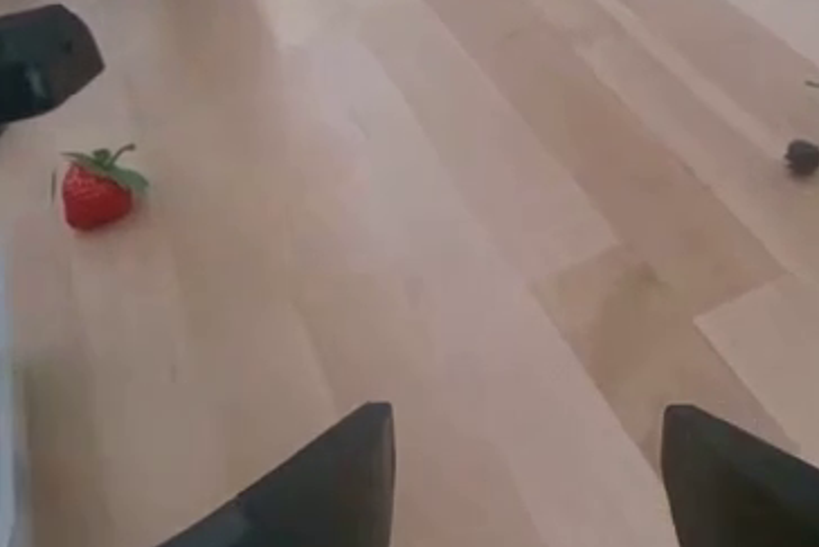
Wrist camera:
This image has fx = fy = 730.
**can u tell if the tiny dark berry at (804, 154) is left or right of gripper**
right

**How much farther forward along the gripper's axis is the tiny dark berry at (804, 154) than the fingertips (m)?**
0.231

